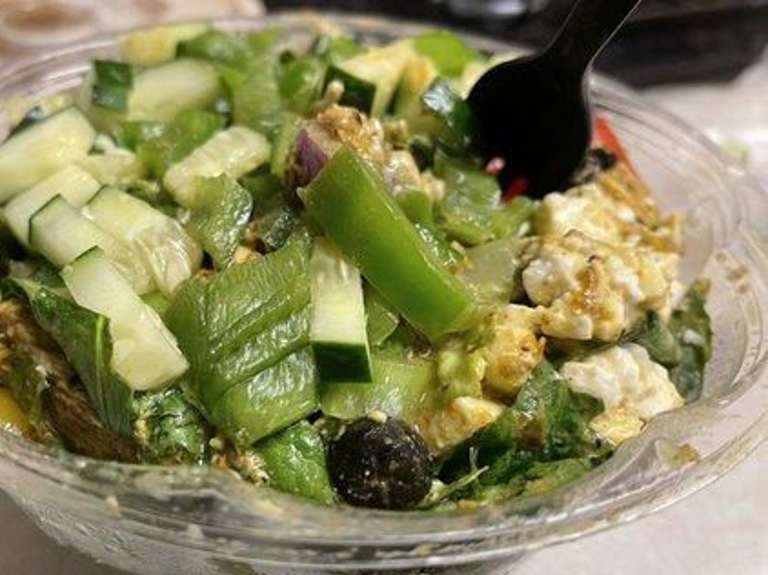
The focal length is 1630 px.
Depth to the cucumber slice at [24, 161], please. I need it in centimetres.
About 33.2 cm.

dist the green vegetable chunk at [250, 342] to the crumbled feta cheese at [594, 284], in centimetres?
About 6.7 cm.

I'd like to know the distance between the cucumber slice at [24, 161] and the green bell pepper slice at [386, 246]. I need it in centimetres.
About 8.0 cm.

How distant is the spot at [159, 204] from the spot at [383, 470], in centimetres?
About 7.9 cm.

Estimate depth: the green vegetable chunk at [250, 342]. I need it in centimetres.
About 29.6 cm.

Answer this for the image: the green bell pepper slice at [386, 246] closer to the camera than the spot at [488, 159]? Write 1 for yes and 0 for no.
1

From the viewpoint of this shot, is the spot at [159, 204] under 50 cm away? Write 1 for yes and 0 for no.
1

